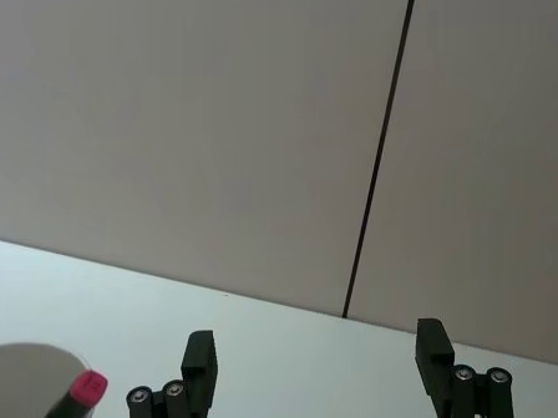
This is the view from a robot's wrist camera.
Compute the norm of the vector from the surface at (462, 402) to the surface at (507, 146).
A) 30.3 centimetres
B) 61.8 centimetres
A) 30.3 centimetres
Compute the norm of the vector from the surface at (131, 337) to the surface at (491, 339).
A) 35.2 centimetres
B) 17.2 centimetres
A) 35.2 centimetres
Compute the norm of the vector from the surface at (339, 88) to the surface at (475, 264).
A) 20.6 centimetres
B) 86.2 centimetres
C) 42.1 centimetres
A) 20.6 centimetres
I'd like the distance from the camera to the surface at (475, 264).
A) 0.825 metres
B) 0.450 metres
B) 0.450 metres
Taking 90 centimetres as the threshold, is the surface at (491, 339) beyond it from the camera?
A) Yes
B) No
B) No
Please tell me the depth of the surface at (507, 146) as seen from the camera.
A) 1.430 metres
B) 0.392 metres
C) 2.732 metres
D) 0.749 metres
B) 0.392 metres
